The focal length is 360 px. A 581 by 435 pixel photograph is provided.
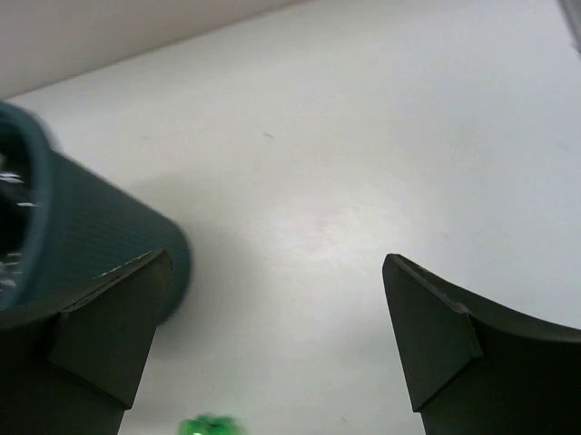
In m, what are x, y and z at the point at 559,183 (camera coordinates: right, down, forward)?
(0.293, -0.043, 0.383)

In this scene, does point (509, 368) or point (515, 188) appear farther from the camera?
point (515, 188)

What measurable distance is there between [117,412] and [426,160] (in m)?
0.410

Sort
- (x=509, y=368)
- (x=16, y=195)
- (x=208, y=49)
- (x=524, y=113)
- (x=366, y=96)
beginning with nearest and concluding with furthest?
(x=509, y=368) < (x=16, y=195) < (x=524, y=113) < (x=366, y=96) < (x=208, y=49)

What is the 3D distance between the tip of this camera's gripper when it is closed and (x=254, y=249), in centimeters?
31.4

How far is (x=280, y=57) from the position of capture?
1.745ft

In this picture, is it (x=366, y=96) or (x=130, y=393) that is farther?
(x=366, y=96)

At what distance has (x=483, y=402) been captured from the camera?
0.074 metres

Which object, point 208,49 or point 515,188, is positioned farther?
point 208,49

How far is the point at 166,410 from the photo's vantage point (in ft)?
1.432

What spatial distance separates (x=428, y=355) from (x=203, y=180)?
45.1 centimetres

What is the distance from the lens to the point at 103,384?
0.327ft

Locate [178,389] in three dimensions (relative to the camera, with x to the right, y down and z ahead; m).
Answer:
(-0.140, 0.208, 0.439)

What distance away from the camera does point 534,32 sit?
0.437 meters

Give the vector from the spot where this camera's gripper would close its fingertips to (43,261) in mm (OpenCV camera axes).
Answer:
(-169, 11, 99)

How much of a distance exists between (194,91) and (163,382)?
1.397 ft

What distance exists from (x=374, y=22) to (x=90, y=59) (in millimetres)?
475

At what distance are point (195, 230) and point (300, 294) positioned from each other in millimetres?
175

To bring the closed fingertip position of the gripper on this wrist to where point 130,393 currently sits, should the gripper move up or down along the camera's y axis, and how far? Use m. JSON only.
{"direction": "down", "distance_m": 0.040}

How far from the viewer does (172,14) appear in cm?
54.3

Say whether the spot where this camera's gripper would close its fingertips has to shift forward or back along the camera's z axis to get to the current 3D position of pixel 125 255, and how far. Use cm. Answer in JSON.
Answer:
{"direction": "forward", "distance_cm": 19.0}

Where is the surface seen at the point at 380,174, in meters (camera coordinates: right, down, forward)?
(0.112, -0.060, 0.441)

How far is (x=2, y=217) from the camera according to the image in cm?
38.3

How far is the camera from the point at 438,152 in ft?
1.404

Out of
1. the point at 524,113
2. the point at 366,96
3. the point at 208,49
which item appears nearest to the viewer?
the point at 524,113

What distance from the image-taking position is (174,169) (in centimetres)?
53.0

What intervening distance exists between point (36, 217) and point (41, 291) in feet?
0.174
